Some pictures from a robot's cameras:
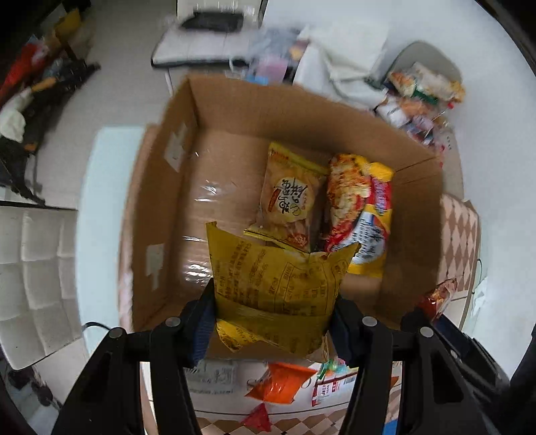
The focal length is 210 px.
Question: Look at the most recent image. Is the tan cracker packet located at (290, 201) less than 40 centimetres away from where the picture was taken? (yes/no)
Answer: Yes.

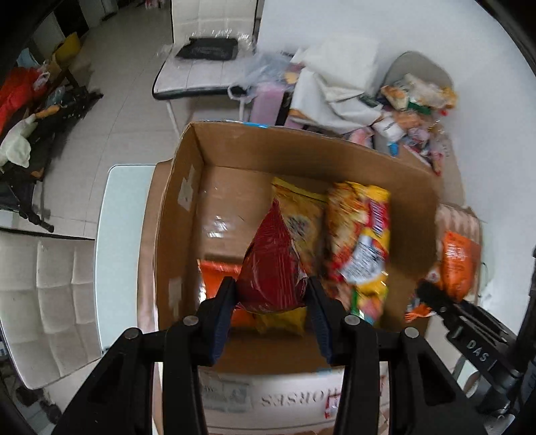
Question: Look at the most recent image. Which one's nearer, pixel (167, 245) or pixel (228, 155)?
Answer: Pixel (167, 245).

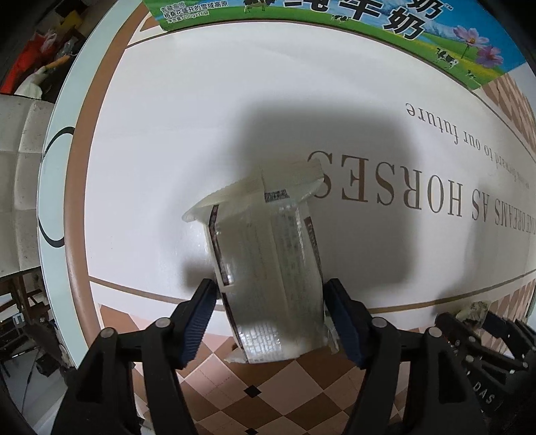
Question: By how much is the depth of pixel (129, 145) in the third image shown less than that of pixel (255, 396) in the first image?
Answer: 8.9 centimetres.

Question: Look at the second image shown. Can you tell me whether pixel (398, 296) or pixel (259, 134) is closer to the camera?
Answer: Pixel (259, 134).

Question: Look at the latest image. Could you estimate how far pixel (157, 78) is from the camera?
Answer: 14.0 centimetres.

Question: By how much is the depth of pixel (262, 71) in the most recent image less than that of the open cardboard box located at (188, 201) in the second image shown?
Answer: 9.7 centimetres.

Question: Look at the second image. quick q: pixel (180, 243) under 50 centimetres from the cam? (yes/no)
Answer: Yes.

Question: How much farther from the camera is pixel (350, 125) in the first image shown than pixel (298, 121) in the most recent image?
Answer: 6.1 centimetres.

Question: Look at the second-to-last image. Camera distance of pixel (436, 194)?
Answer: 22.1 centimetres.

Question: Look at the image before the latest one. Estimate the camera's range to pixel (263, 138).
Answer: 21.3 centimetres.

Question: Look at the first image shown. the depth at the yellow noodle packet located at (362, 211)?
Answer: 24.0 centimetres.

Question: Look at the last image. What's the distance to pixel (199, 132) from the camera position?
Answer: 14.4 centimetres.

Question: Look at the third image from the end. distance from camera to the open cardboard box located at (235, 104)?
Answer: 19.4 centimetres.

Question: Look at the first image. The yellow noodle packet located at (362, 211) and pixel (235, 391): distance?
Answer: 32.6 centimetres.

